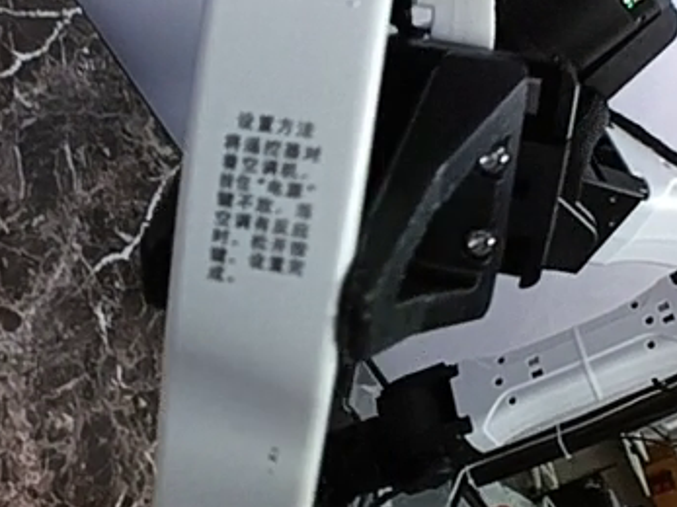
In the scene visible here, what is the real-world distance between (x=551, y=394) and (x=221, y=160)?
418mm

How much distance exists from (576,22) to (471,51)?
78mm

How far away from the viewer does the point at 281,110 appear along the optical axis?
3.97 inches

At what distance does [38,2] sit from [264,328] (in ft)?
1.676

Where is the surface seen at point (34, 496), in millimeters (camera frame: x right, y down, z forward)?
(-160, 131, 315)

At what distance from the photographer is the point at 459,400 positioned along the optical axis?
1.629 ft

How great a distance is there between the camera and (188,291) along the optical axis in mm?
106

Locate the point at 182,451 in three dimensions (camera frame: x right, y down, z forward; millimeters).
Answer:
(-27, 35, 112)

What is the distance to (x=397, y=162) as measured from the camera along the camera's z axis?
4.95 inches

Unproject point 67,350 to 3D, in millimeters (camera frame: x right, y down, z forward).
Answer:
(-165, 60, 384)

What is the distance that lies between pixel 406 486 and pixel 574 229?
0.329m

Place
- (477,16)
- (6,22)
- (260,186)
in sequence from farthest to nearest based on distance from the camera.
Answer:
(6,22)
(477,16)
(260,186)

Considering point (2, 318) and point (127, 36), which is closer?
point (2, 318)

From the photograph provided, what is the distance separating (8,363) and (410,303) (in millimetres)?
290

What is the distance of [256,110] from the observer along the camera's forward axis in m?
0.101

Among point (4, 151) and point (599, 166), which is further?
point (4, 151)

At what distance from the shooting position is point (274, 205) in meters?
0.104

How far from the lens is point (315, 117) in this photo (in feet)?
0.331

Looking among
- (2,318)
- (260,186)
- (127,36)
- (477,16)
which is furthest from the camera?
(127,36)

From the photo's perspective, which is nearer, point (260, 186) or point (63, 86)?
point (260, 186)

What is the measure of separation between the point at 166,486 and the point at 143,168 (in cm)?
46.1

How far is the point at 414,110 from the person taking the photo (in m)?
0.137

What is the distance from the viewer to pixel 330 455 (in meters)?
0.553
